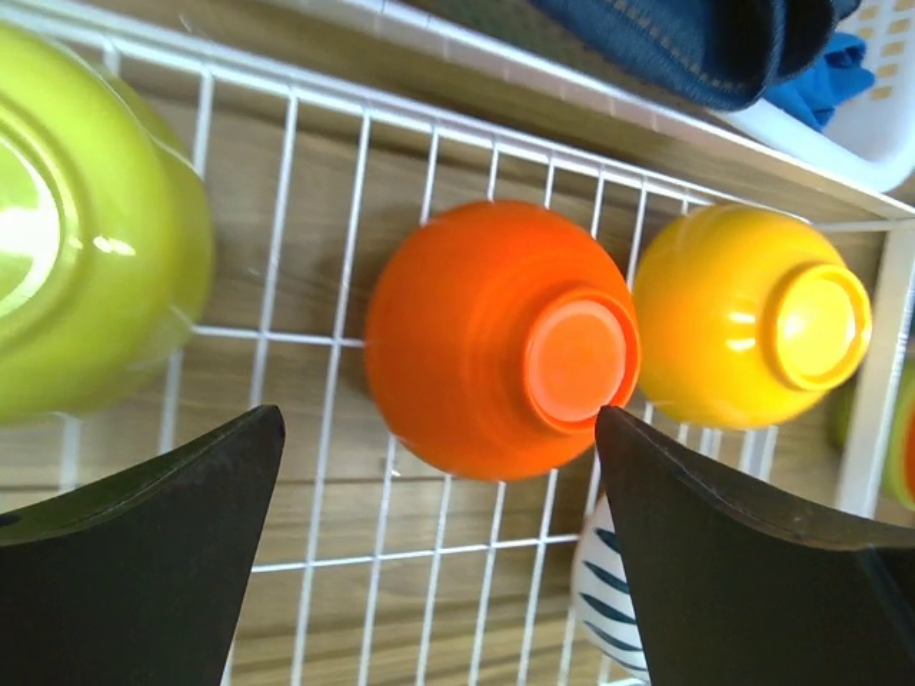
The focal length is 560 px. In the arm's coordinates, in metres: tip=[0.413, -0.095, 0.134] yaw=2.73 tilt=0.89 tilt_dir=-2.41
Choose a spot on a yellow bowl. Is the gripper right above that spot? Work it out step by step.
Yellow bowl: at (754, 313)
Where the gripper would land: (365, 386)
Error right in the image ≈ 0.145 m
Error up in the image ≈ 0.026 m
Image right, in the arm's axes = (cos(yaw), sin(yaw)) = (cos(2.73), sin(2.73)) = (-0.916, 0.400)
Image up, in the arm's axes = (-sin(yaw), cos(yaw)) = (-0.400, -0.916)
Move = error right × image right + error up × image up = 0.145 × (-0.916, 0.400) + 0.026 × (-0.400, -0.916) = (-0.143, 0.034) m
Goal = tip + move = (0.413, -0.095) + (-0.143, 0.034) = (0.270, -0.061) m
Distance to move = √((-0.143)² + 0.034²) = 0.147 m
Lined up (within 0.02 m)? 0.147 ≥ 0.02, so no
